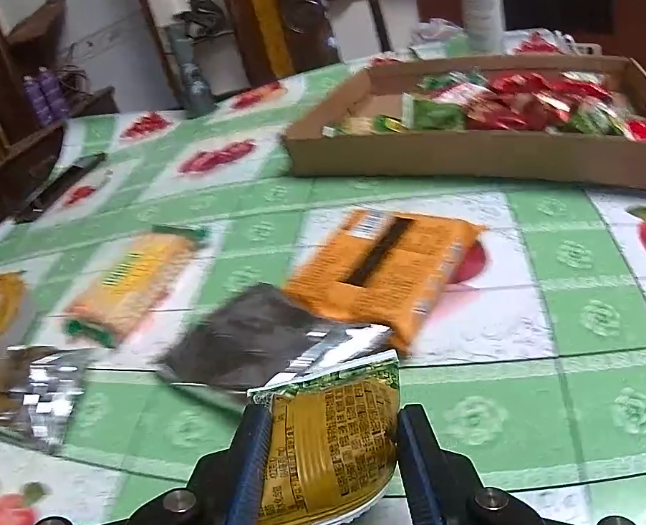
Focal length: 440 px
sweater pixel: Not in view.
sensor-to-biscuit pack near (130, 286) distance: 25.7 centimetres.
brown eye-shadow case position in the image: Can't see any brown eye-shadow case.
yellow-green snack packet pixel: (331, 455)
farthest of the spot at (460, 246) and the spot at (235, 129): The spot at (235, 129).
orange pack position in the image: (384, 261)
